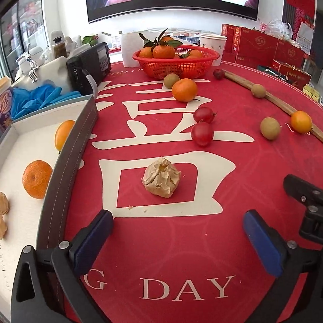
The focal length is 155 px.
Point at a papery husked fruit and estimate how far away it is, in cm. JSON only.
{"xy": [161, 180], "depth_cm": 10.4}
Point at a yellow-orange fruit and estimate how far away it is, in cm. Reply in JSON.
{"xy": [300, 121], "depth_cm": 15.9}
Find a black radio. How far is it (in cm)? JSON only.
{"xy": [89, 67], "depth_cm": 20.9}
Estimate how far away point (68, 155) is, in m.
0.118
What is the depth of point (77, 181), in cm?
13.2
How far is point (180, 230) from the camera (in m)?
0.108
